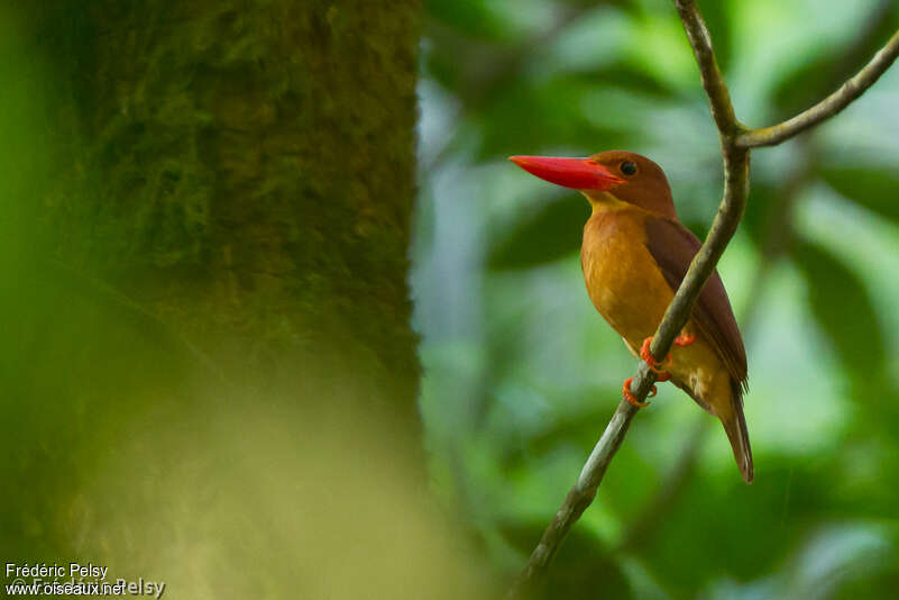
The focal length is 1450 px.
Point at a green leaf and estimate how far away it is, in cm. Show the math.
Pixel: (842, 309)
Opposite edges: (806, 242), (875, 374)
Apparent span = sqrt((875 - 806)**2 + (374 - 242)**2) = 149 px
True span ~ 11.2 cm
Distance from the camera = focal length * true span / apparent span = 1450 * 11.2 / 149 = 109.0 cm
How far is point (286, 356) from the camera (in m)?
0.732
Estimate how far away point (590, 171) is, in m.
0.902
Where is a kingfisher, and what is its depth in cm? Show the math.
Pixel: (651, 281)
Opposite edges: (584, 160), (752, 479)
Apparent span = sqrt((752 - 584)**2 + (479 - 160)**2) = 361 px
True span ~ 22.1 cm
Distance from the camera = focal length * true span / apparent span = 1450 * 22.1 / 361 = 88.8 cm
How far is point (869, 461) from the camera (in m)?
1.101
